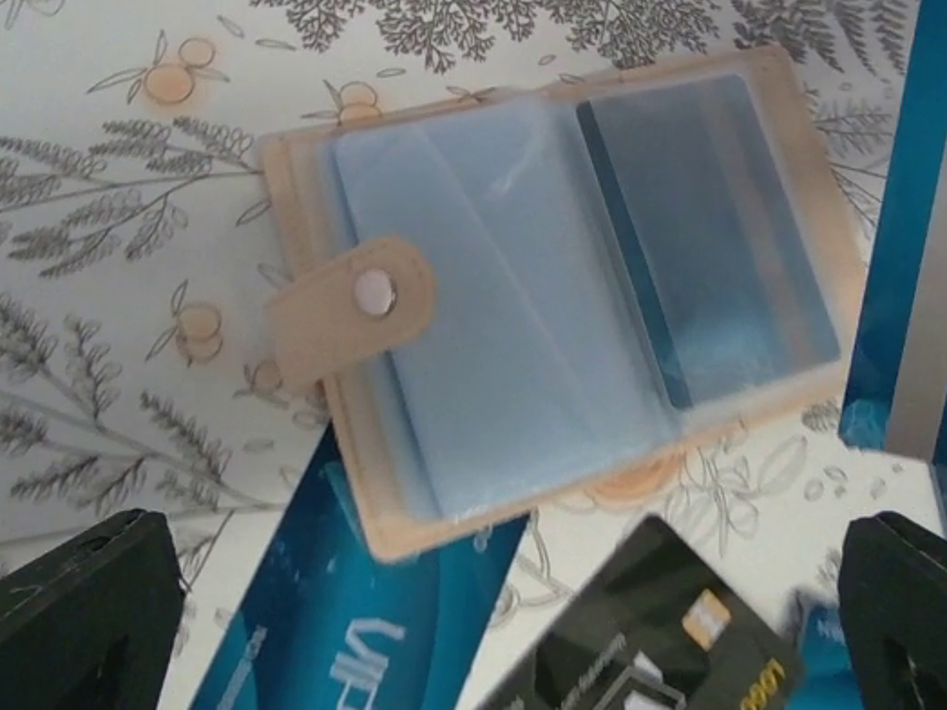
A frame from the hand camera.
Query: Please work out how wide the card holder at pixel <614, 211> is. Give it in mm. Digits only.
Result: 101
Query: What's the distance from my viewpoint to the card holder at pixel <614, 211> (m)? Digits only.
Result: 0.205
